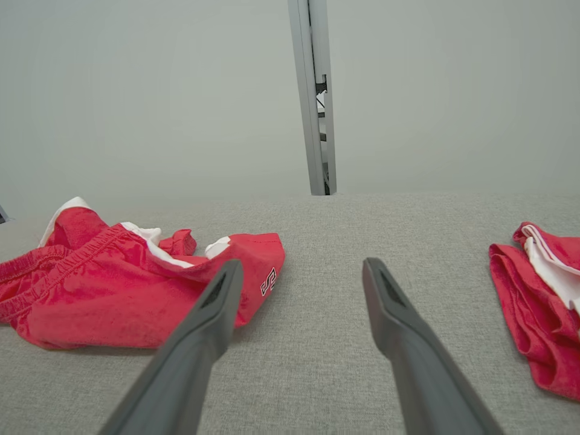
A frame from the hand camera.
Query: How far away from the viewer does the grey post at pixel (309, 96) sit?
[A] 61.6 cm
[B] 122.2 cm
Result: A
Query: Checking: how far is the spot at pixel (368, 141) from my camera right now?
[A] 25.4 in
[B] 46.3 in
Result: A
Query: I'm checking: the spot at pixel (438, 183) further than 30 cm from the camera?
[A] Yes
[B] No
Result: A
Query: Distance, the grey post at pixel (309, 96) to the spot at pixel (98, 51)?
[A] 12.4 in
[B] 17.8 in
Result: B
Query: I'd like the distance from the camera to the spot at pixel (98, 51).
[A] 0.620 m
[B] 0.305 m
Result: A
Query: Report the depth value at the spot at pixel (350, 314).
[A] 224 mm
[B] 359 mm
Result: A
